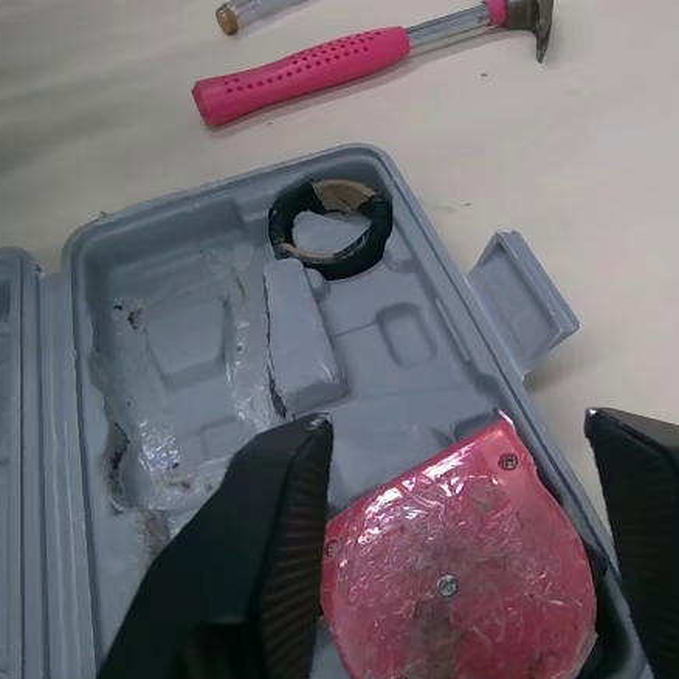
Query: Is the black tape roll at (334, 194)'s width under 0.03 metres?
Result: No
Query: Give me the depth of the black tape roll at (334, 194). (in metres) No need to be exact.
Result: 0.23 metres, roughly.
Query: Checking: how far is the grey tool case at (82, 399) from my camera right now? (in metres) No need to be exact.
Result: Estimated at 0.19 metres.
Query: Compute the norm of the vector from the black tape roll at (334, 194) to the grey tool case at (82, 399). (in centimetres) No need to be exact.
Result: About 11 centimetres, straight-line.
